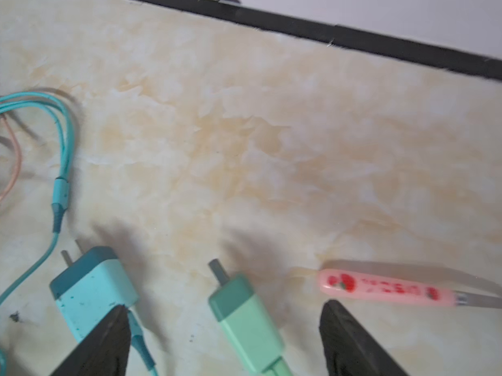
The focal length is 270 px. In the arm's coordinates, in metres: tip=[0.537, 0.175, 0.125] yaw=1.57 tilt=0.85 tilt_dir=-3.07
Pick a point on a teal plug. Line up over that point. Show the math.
Teal plug: at (239, 310)
Going straight down, the gripper lands at: (236, 305)
Error right in the image: about 0.002 m
Error up in the image: about -0.003 m
Image right, in the arm's axes = (cos(yaw), sin(yaw)) = (cos(1.57), sin(1.57)) = (0.001, 1.000)
Image up, in the arm's axes = (-sin(yaw), cos(yaw)) = (-1.000, 0.001)
Move = error right * image right + error up * image up = 0.002 * (0.001, 1.000) + (-0.003) * (-1.000, 0.001) = (0.003, 0.002) m
Target = tip + move = (0.537, 0.175) + (0.003, 0.002) = (0.540, 0.177) m
Distance to move = sqrt(0.003^2 + 0.002^2) = 0.004 m
Lined up to begin with (within 0.02 m)? 0.004 < 0.02, so yes
